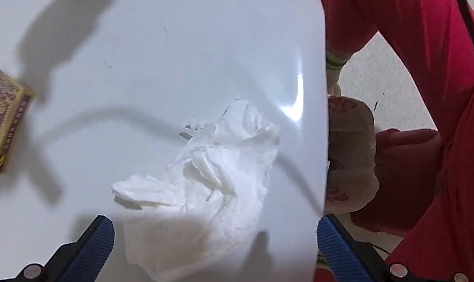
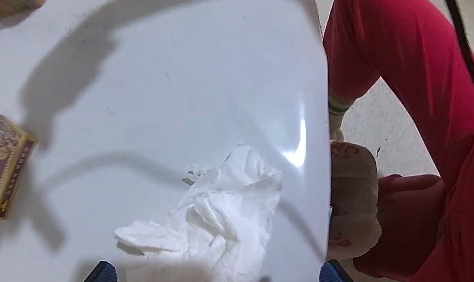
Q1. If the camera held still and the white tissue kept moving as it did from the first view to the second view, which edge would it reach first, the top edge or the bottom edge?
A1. The bottom edge.

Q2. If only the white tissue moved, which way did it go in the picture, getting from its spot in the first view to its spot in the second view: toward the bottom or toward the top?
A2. Toward the bottom.

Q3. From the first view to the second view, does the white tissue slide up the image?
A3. No.

